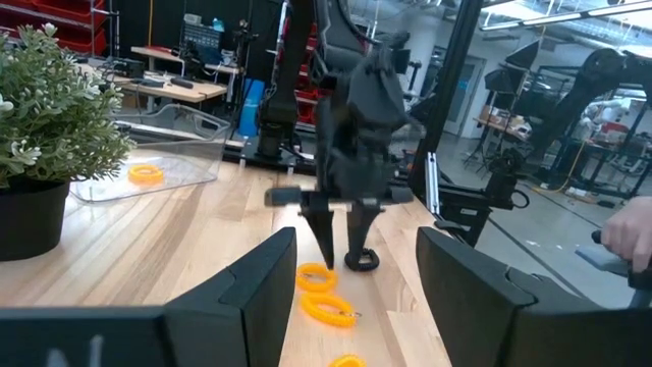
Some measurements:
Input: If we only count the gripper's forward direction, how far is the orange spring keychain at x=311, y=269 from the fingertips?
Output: 26.3 cm or so.
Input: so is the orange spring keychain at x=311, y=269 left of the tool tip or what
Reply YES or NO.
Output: YES
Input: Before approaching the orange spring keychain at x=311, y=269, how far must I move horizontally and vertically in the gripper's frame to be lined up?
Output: You'd move 3.4 cm left and 18.8 cm down.
